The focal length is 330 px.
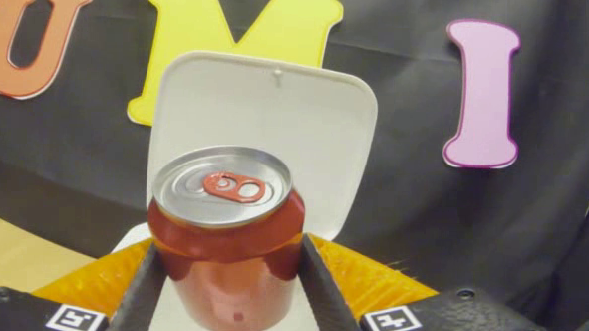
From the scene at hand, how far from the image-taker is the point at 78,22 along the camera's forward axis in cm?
45.2

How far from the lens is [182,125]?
0.822ft

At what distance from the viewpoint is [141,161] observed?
1.707 feet

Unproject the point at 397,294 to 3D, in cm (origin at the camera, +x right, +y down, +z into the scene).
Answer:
(3.6, 5.2, 9.8)

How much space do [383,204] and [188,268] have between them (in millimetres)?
470

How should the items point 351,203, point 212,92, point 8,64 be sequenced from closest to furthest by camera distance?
point 212,92
point 351,203
point 8,64

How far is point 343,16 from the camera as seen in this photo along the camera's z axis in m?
0.484

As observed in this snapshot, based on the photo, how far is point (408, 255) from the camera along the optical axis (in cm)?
58.0

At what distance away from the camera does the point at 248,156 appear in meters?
0.128

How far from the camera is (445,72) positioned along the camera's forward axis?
19.44 inches

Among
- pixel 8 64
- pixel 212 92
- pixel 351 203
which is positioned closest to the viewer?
pixel 212 92

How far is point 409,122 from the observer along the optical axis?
1.678 feet

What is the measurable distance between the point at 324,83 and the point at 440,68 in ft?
1.148

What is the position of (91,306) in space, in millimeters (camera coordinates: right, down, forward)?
(-59, 56, 77)

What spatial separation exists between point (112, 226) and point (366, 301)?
0.585m

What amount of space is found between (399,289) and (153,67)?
0.533m

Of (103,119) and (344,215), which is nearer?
(344,215)

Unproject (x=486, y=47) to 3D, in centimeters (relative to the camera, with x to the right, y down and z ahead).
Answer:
(36.9, -21.4, 47.3)

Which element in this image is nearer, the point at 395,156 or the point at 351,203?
the point at 351,203

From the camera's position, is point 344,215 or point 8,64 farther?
point 8,64

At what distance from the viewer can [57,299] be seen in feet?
0.243

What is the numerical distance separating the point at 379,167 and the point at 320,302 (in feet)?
1.441

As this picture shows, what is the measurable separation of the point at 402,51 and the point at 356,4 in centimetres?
12.2
